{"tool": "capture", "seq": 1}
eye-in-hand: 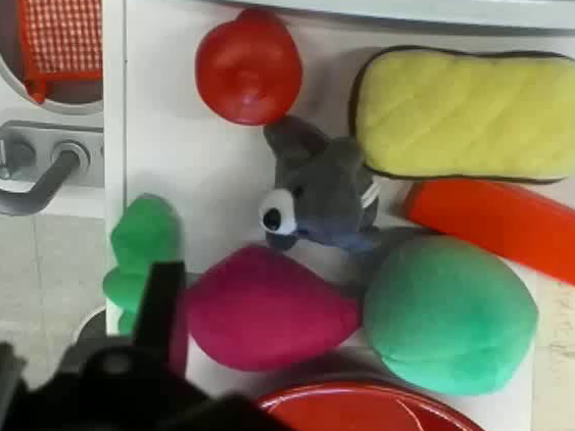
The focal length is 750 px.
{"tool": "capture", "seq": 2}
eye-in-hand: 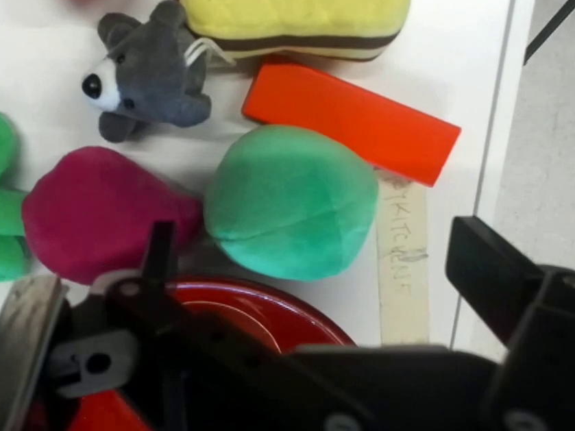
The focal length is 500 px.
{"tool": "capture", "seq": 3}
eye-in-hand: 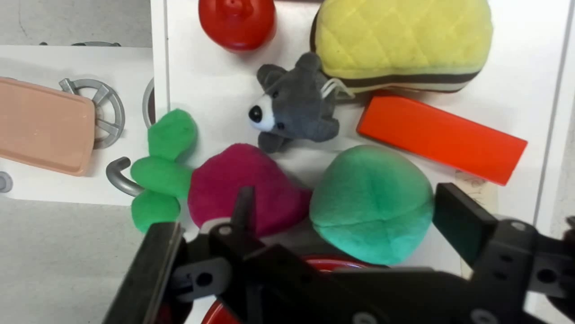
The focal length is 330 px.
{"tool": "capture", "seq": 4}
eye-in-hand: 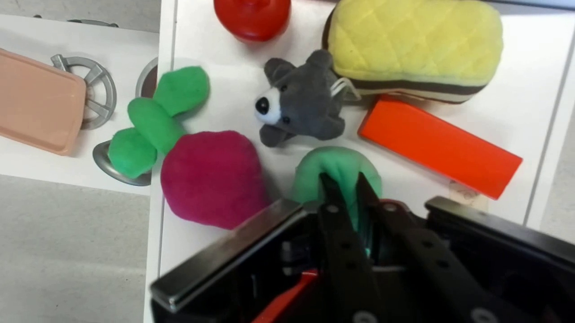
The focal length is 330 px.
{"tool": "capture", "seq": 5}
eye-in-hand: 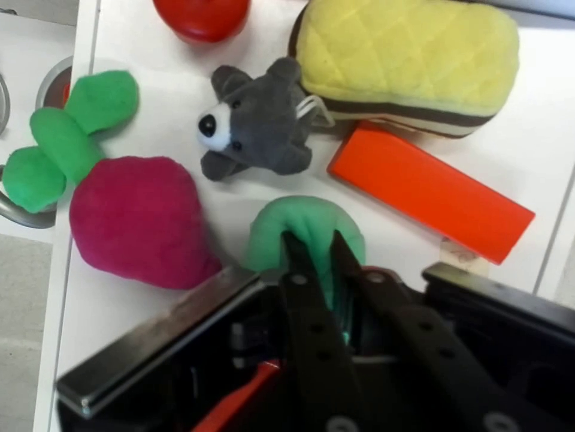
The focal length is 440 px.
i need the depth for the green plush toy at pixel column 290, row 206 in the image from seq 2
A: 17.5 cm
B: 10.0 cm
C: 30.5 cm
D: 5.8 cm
A
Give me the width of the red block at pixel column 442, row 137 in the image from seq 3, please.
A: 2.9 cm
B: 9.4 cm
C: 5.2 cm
A
